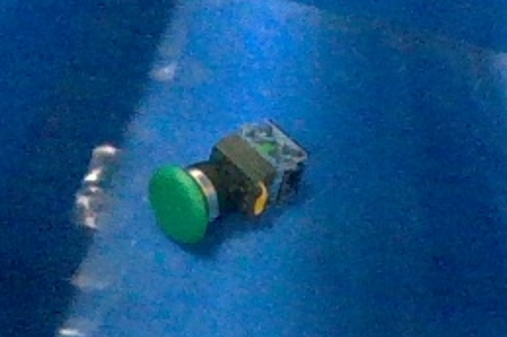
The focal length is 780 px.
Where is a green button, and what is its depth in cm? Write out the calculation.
Position in the image: (179, 202)
Edge pixels: (161, 167), (196, 239)
Size in pixels = √((196 − 161)² + (239 − 167)²) = 80 px
True size ≈ 3.8 cm
Distance from the camera = focal length × true size ÷ size in pixels = 780 × 3.8 ÷ 80 = 37.0 cm
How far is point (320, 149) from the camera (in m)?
0.45
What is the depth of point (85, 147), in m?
0.41
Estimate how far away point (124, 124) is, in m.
0.43
